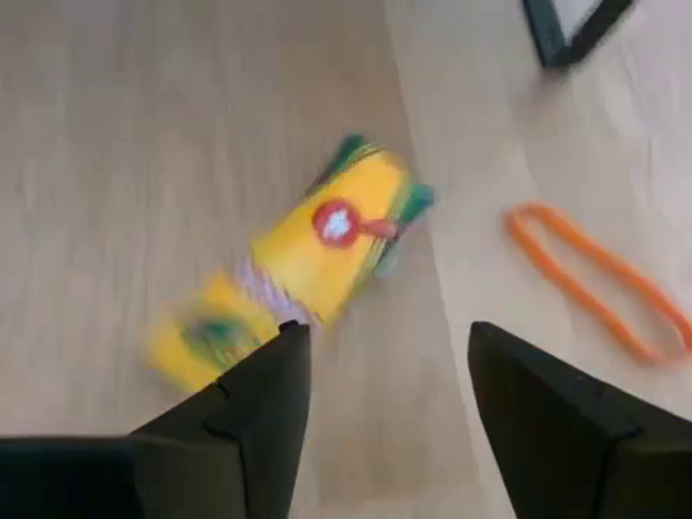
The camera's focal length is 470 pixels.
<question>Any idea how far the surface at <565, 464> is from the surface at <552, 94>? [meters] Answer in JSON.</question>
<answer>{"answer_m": 0.177}</answer>
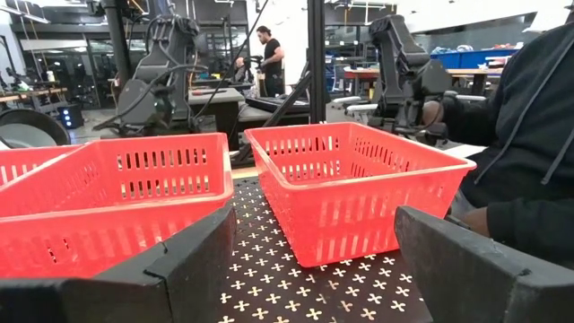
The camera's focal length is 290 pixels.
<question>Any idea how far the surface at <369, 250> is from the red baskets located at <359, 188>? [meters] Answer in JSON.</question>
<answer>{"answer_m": 0.051}</answer>
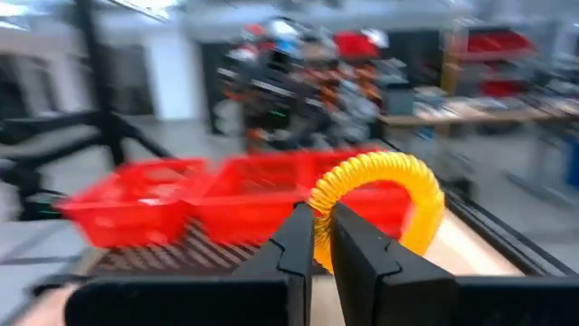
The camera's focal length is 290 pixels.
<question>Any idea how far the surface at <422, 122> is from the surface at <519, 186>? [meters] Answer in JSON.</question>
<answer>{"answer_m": 1.304}</answer>
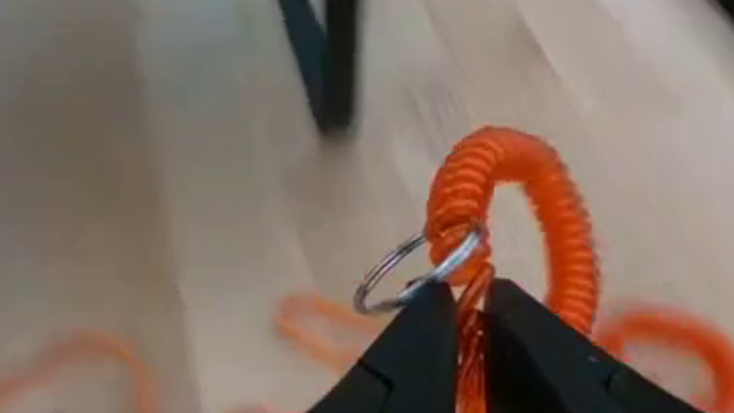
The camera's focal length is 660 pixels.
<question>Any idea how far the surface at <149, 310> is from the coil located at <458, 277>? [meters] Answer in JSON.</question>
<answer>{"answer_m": 0.161}</answer>
